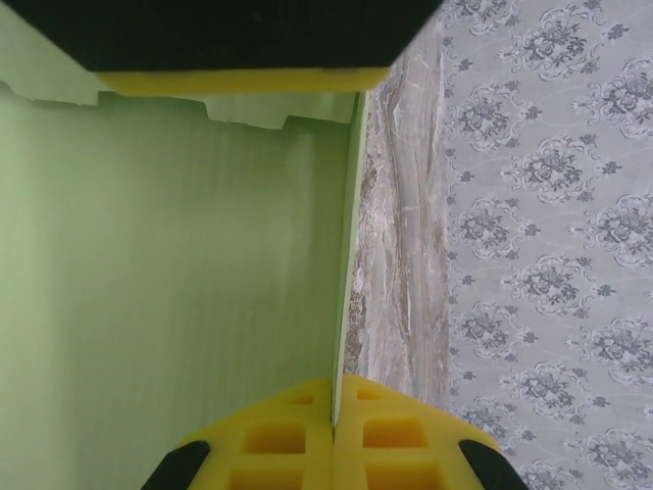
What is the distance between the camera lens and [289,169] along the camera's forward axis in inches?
4.48

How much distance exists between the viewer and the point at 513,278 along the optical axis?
0.425 meters

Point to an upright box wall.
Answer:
(346, 243)

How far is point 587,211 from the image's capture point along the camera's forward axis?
1.240ft

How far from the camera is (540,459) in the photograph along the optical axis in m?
0.442

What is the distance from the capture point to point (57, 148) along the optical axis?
0.323 ft

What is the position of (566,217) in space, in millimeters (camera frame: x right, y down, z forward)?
(235, -27, 388)

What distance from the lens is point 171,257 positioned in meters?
0.107

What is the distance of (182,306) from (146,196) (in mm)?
31

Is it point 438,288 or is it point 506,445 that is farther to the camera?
point 506,445

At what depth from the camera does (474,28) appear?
0.403 meters

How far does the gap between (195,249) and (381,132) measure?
8.58 inches

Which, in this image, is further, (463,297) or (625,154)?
(463,297)

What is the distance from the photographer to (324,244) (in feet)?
0.382

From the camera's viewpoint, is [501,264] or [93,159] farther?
[501,264]

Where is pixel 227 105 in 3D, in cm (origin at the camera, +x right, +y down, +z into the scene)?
(-2.6, -3.6, 10.1)

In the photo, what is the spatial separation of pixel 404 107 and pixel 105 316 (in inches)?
11.29

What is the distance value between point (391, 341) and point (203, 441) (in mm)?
270
